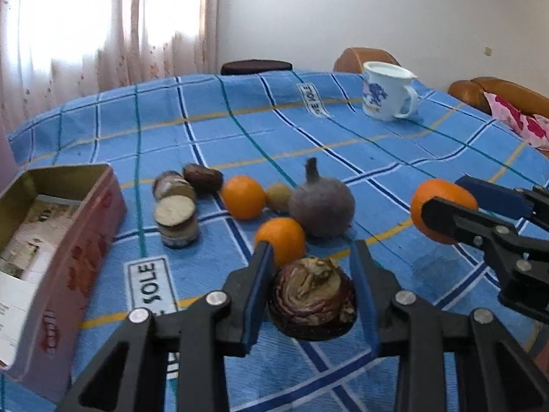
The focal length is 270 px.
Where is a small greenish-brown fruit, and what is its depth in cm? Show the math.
Position in the image: (279, 197)
Edges: (274, 210), (281, 183)
Span in the image = √((281 - 274)² + (210 - 183)²) = 28 px
Actual span ≈ 2.5 cm
Depth = focal length · actual span / span in the image = 270 · 2.5 / 28 = 24.1 cm
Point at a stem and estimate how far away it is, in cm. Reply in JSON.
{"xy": [312, 171], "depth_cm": 19.5}
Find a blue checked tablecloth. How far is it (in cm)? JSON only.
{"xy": [362, 154], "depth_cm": 33.4}
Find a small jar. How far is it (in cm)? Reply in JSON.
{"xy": [178, 219], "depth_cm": 17.2}
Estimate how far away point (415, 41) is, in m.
2.236
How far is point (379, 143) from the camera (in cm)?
37.1
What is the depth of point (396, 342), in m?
0.064
